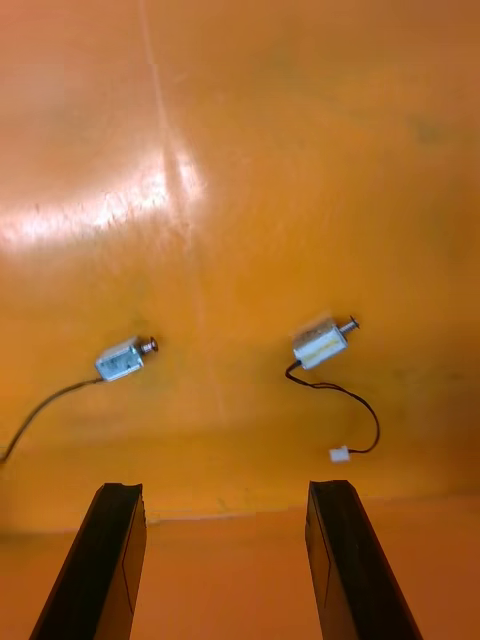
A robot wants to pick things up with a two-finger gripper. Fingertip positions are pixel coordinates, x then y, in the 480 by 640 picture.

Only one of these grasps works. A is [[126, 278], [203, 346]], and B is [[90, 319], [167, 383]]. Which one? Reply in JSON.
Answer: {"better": "B", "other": "misses"}

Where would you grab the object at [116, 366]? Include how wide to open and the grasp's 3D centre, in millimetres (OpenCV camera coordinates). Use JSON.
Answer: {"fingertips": [[109, 321], [148, 385]], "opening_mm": 34, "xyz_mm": [-46, 20, 177]}

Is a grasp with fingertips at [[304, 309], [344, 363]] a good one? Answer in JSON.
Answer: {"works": true}

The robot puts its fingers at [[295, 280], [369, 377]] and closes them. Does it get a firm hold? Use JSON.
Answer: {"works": true}

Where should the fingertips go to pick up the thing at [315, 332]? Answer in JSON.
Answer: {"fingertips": [[303, 305], [346, 366]]}

